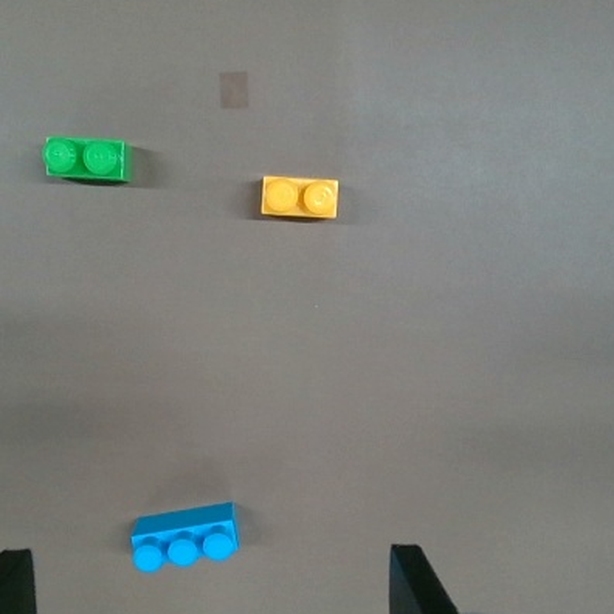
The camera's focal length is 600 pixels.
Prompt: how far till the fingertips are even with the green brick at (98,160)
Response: It's 13.0 in.

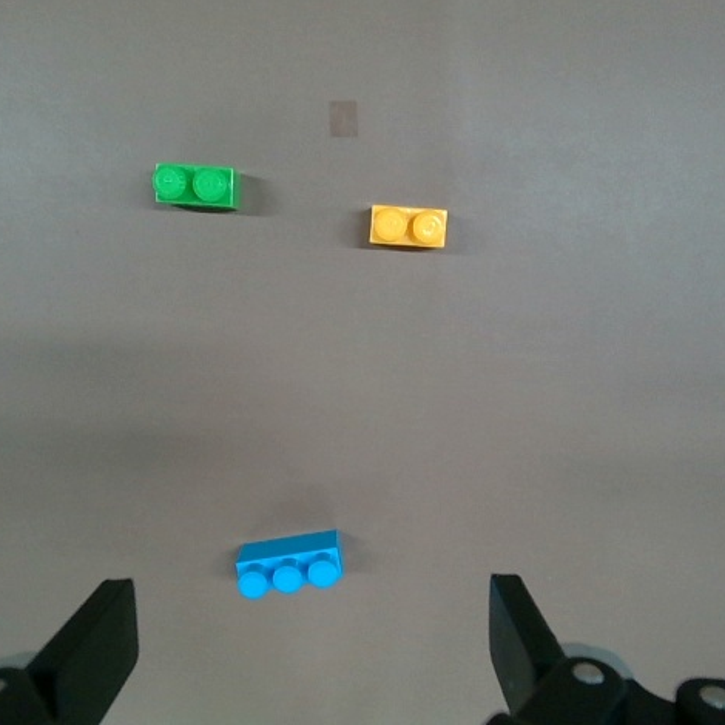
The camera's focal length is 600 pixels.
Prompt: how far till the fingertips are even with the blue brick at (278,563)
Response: It's 14.7 in.

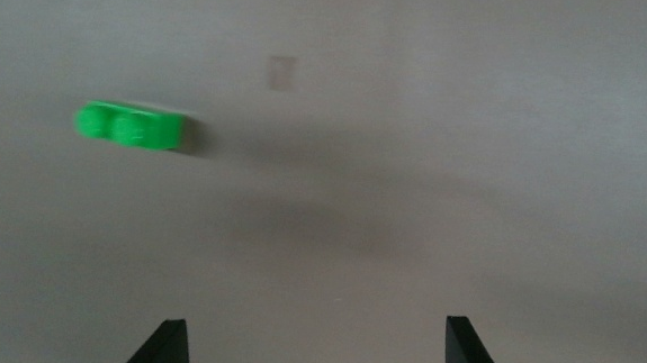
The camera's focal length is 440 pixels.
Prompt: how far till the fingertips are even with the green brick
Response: It's 7.4 in.

